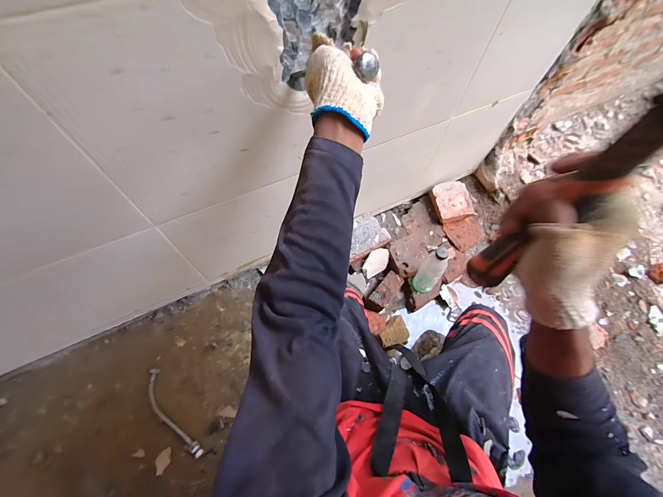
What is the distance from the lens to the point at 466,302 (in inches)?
35.25

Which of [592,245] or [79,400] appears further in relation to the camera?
[79,400]

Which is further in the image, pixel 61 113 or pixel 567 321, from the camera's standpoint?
pixel 61 113

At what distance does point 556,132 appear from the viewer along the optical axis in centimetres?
114.9

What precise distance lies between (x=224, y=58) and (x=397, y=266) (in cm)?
64.3

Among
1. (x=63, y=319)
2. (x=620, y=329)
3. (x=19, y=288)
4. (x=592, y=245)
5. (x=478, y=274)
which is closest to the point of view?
(x=592, y=245)

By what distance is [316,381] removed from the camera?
24.3cm

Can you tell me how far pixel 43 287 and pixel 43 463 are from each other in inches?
15.32

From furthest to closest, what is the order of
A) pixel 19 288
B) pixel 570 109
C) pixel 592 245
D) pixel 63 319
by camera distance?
1. pixel 570 109
2. pixel 63 319
3. pixel 19 288
4. pixel 592 245

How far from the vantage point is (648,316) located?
0.859 meters

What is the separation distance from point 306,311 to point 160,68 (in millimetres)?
315

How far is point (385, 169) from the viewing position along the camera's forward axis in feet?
2.493

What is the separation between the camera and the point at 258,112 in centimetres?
45.0

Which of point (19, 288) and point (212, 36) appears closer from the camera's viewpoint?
point (212, 36)

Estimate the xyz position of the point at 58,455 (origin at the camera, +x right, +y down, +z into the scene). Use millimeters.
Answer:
(-601, 458, 672)

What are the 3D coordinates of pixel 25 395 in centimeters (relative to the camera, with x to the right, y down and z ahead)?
(-71.2, 34.3, 70.9)

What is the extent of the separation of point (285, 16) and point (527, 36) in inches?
19.08

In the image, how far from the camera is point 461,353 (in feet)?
2.025

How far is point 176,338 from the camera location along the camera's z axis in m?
0.811

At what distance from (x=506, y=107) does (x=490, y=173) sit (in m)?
0.253

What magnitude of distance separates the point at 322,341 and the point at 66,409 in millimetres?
790

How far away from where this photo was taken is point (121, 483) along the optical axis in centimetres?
66.0

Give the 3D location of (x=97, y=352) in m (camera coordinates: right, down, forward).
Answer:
(-0.589, 0.262, 0.767)
